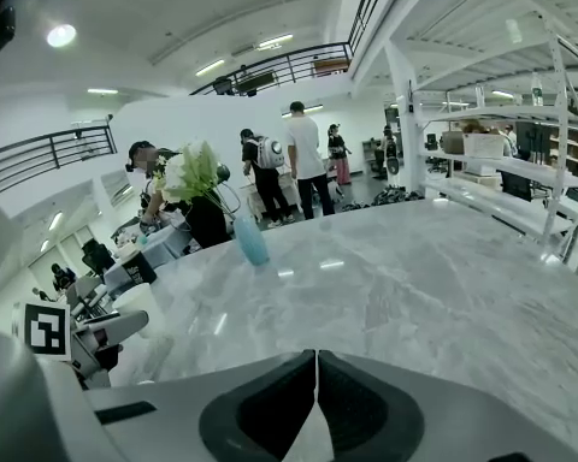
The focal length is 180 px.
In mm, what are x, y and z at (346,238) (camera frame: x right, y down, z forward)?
(133, 16, 411)

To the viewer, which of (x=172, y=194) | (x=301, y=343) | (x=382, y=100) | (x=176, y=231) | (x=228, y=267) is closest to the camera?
(x=301, y=343)

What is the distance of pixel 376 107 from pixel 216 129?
4099 millimetres

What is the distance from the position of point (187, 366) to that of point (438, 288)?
0.390 metres

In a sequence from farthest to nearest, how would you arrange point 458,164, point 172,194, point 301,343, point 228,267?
1. point 458,164
2. point 228,267
3. point 172,194
4. point 301,343

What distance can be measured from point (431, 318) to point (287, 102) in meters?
4.970

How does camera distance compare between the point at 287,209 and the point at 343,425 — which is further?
the point at 287,209

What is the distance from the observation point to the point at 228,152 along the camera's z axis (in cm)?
335.0

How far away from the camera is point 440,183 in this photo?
2007 mm

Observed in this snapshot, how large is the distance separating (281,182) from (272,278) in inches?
114.03

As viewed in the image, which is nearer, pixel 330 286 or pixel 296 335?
pixel 296 335

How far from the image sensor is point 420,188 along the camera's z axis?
2.290 meters

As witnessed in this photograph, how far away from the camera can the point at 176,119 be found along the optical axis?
314.7cm

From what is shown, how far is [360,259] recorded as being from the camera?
0.321 meters

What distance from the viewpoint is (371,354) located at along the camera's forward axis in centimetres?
15.5

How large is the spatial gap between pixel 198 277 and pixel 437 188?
2663 mm

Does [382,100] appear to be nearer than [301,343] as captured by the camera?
No

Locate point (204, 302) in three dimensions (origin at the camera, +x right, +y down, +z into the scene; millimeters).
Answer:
(-183, 144, 354)

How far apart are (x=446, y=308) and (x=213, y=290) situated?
0.434m

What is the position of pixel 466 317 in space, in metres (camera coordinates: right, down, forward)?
(0.212, 0.096, 0.140)

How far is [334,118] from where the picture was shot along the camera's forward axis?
4578 mm

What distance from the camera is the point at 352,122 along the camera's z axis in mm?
4571

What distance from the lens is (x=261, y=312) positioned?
27.6 centimetres
